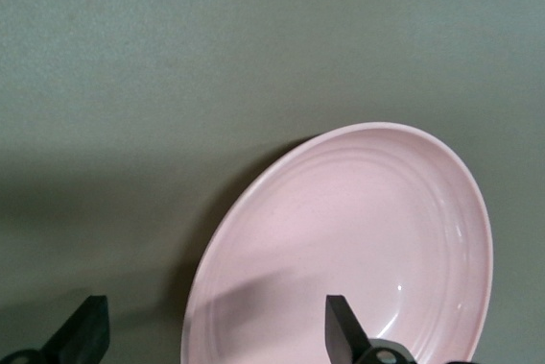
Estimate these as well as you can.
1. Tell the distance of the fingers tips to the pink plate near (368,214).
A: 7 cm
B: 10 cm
B
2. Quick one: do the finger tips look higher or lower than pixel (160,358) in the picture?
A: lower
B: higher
B
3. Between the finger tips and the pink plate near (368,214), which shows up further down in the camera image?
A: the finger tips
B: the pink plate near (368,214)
A
